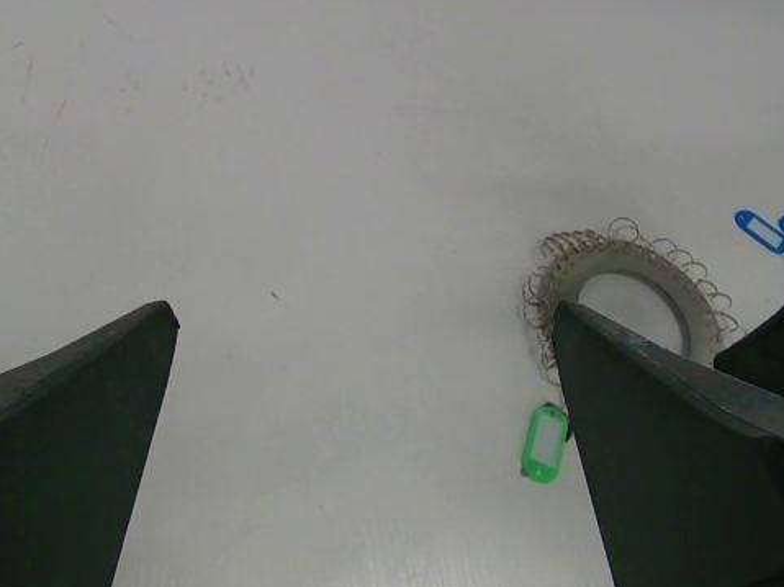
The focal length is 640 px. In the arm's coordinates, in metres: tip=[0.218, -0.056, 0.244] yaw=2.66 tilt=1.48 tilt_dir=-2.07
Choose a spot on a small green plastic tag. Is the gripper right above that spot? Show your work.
Small green plastic tag: at (544, 445)
Going straight down, the gripper lands at: (287, 516)
Error right in the image ≈ 0.153 m
Error up in the image ≈ 0.046 m
Image right, in the arm's axes = (cos(yaw), sin(yaw)) = (cos(2.66), sin(2.66)) = (-0.886, 0.463)
Image up, in the arm's axes = (-sin(yaw), cos(yaw)) = (-0.463, -0.886)
Move = error right * image right + error up * image up = 0.153 * (-0.886, 0.463) + 0.046 * (-0.463, -0.886) = (-0.157, 0.030) m
Target = tip + move = (0.218, -0.056) + (-0.157, 0.030) = (0.061, -0.026) m
Distance to move = sqrt((-0.157)^2 + 0.030^2) = 0.160 m
Lined up (within 0.02 m)? 0.160 >= 0.02, so no
